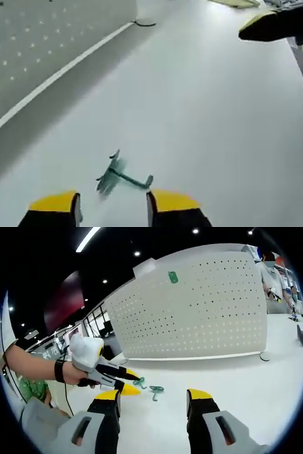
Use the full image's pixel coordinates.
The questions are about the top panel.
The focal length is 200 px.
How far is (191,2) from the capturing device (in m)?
0.649

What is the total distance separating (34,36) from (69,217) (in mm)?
251

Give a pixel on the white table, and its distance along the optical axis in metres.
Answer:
(208,116), 0.238 metres

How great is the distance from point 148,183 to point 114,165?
3.9cm

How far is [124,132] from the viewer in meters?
0.219

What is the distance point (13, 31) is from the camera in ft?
0.617

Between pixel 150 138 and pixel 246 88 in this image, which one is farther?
pixel 246 88

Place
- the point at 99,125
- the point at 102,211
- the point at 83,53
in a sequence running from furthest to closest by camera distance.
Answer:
the point at 83,53
the point at 99,125
the point at 102,211

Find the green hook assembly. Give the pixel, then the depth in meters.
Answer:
(125,178), 0.173 meters

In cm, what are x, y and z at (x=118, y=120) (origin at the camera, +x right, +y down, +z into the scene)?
(-3.9, 0.8, 23.2)

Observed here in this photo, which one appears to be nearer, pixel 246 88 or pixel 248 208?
pixel 248 208

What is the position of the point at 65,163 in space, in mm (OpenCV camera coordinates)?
(-88, 54, 185)

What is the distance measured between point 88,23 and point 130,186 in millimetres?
293

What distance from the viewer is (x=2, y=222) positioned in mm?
127

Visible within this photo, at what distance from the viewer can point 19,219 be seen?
0.443 ft

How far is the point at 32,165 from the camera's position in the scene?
18.0 centimetres

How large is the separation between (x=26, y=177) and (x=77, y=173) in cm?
5.8

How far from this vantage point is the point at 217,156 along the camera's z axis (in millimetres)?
197

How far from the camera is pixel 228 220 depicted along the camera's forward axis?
14.9 centimetres
